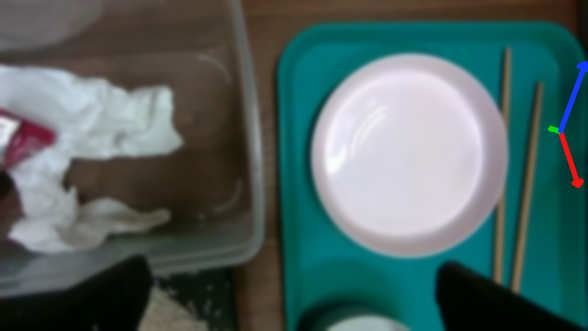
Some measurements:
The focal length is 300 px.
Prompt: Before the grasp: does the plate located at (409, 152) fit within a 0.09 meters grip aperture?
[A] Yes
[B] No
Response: B

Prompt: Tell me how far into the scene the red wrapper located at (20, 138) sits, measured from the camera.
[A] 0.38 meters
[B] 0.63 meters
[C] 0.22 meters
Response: C

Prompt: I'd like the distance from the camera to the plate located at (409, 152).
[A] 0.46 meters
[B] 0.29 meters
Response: B

